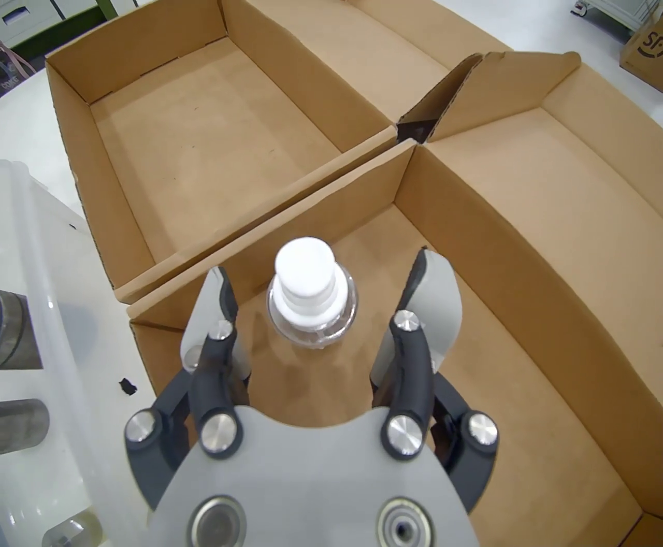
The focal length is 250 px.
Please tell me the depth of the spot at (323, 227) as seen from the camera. ~7.1 inches
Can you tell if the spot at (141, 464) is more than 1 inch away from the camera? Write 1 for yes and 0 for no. 1
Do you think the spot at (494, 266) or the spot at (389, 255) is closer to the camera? the spot at (494, 266)
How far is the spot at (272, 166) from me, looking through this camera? ~9.5 inches
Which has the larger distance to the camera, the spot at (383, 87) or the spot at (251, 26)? the spot at (251, 26)
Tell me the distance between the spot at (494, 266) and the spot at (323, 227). ~4.8 inches
